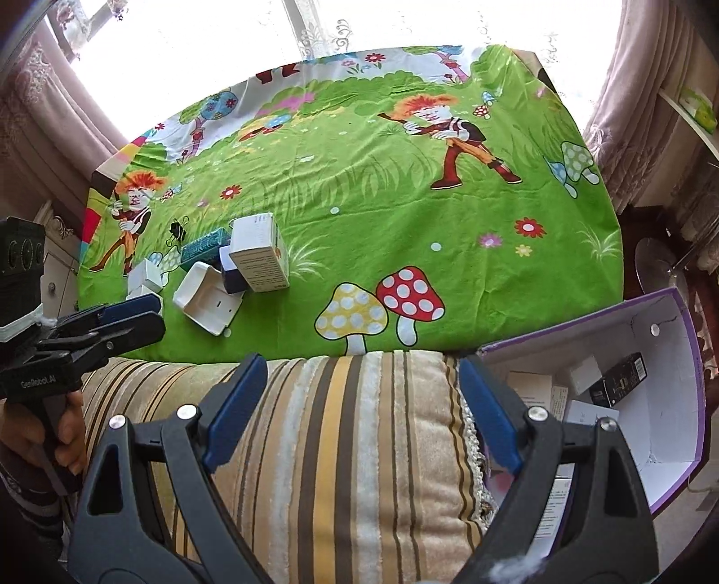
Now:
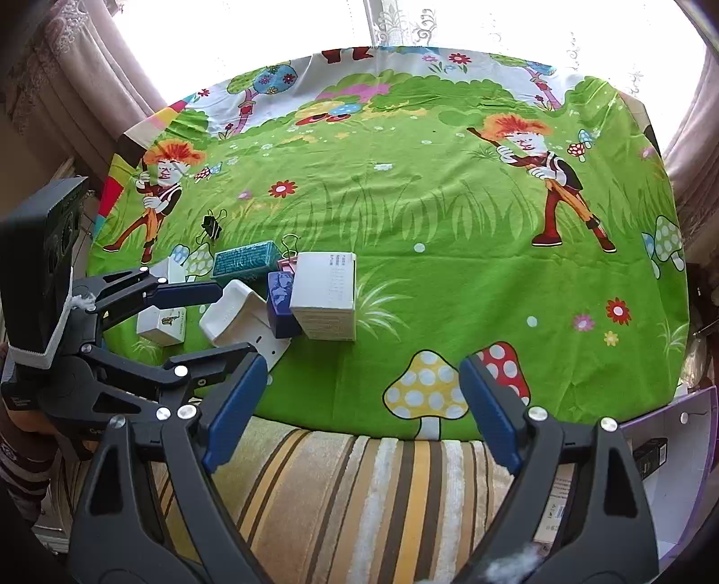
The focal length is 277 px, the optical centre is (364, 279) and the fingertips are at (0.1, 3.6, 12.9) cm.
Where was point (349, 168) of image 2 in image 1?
[281, 166]
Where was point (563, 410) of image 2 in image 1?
[482, 316]
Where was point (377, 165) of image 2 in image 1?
[302, 159]
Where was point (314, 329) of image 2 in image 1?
[253, 278]
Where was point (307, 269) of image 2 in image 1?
[239, 230]
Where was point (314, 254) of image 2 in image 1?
[244, 219]
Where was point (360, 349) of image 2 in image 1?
[293, 292]
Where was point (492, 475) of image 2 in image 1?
[411, 370]
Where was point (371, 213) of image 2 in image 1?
[297, 194]
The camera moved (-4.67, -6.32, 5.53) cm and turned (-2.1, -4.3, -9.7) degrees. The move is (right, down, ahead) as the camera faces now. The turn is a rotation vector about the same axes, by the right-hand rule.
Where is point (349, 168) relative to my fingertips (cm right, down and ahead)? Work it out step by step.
Match in image 1: (281, 166)
Lens distortion: too large to triangulate
Depth by eye ≈ 32.1 cm
Right of the camera ≈ -1.8 cm
Down from the camera ≈ -13.6 cm
Offset = (right, down, depth) − fingertips = (-1.8, -13.6, 32.1) − (0.1, 3.6, 12.9) = (-1.9, -17.2, 19.2) cm
Is that point where the fingertips would close? no
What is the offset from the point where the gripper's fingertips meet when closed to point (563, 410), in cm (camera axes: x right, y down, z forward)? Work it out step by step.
Match in image 1: (482, 316)
Lens distortion: too large to triangulate
Depth by eye ≈ 15.9 cm
Right of the camera ≈ 15.8 cm
Down from the camera ≈ 10.5 cm
Offset = (right, down, depth) − fingertips = (15.8, 10.5, 15.9) − (0.1, 3.6, 12.9) = (15.7, 6.9, 3.0) cm
Is that point where the fingertips would close? no
